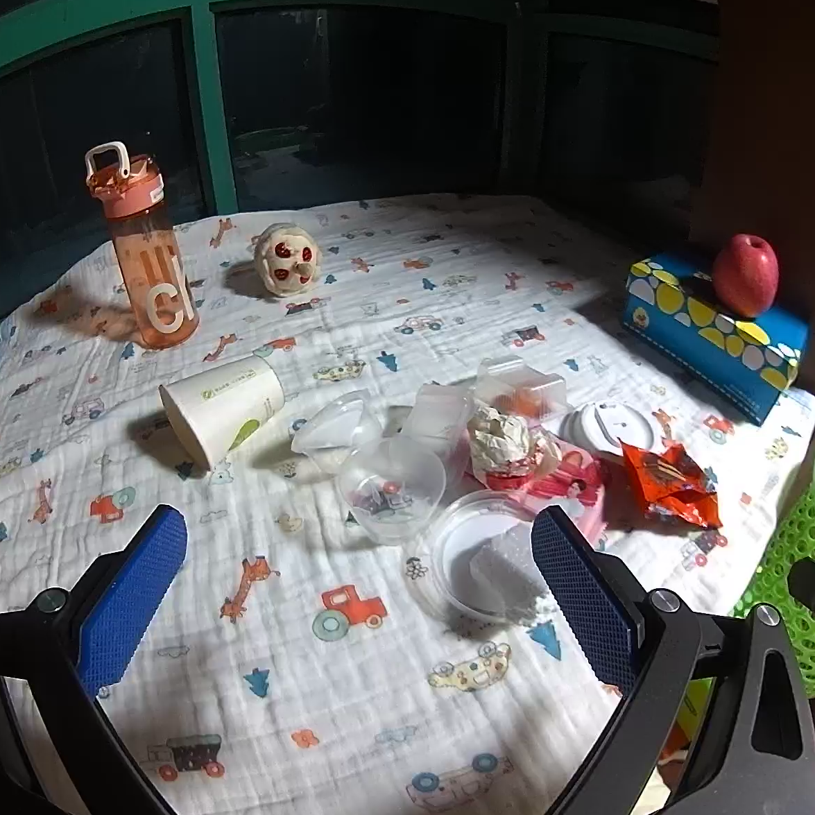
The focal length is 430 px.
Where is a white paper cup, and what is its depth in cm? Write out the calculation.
Pixel: (222, 407)
Endpoints: (211, 368), (241, 445)
Apparent size = √((241 − 211)² + (445 − 368)²) = 83 px
Physical size ≈ 6.4 cm
Distance from the camera = focal length × physical size ÷ apparent size = 430 × 6.4 ÷ 83 = 33.2 cm
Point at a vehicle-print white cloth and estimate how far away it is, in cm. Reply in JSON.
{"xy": [288, 641], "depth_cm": 21.9}
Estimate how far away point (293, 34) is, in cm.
48.1
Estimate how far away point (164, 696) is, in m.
0.186
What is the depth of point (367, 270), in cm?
56.2
